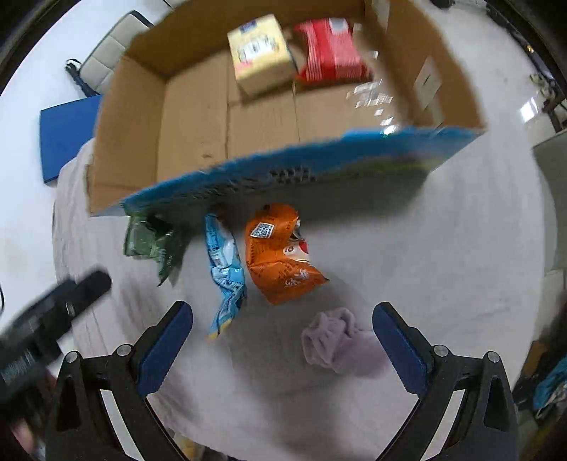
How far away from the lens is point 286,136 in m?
0.202

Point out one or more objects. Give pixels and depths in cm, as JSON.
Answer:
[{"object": "cardboard box", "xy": [128, 135], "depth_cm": 21.1}, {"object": "blue packet", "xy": [225, 270], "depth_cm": 20.6}, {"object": "yellow tissue pack", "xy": [261, 53], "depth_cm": 15.9}, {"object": "orange packet", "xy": [280, 255], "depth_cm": 18.5}, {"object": "crumpled lilac cloth", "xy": [340, 339], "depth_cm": 19.1}, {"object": "green packet", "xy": [152, 241], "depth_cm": 23.6}]

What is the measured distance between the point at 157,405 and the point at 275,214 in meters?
0.491

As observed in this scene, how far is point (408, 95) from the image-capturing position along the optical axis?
13.9cm

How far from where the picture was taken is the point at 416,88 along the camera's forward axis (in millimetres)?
118

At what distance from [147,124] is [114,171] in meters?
0.092

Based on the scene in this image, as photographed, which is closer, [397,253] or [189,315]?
[189,315]

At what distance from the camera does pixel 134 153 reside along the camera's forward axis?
0.736ft

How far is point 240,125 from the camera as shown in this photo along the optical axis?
0.216 meters

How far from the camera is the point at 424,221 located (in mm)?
171

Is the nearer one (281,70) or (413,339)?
(413,339)

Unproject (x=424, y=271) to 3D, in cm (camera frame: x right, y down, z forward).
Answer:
(13.2, 3.0, 17.2)

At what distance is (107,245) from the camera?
12.20 inches

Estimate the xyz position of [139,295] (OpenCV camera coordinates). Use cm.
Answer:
(-23.3, 9.0, 28.5)

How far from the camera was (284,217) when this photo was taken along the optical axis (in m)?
0.185

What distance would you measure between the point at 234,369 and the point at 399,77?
378 millimetres

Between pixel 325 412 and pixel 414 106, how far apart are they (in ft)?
1.127

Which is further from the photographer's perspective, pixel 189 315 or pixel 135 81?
pixel 135 81
